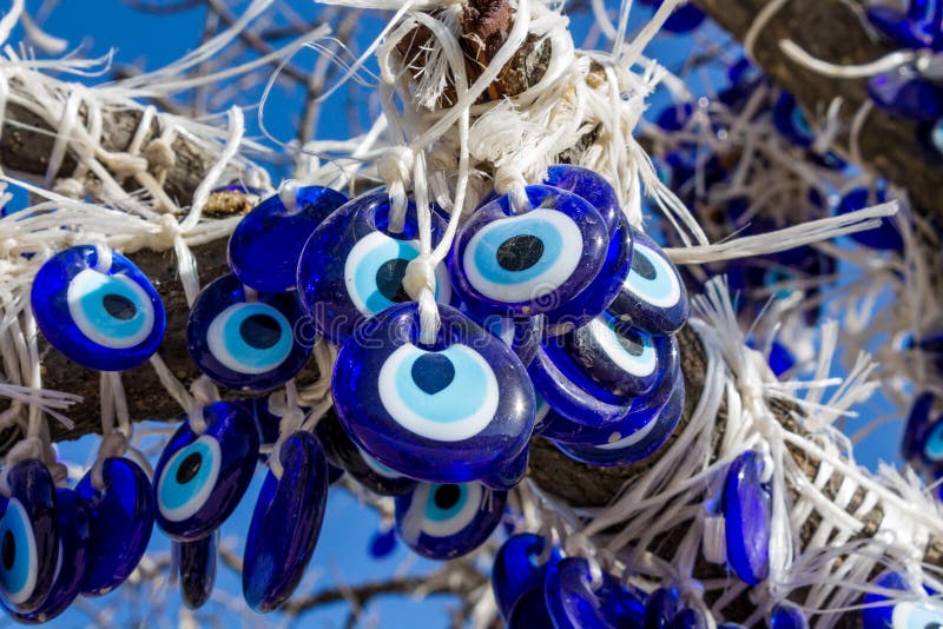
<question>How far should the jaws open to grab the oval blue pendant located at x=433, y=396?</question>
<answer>1.7 inches.</answer>
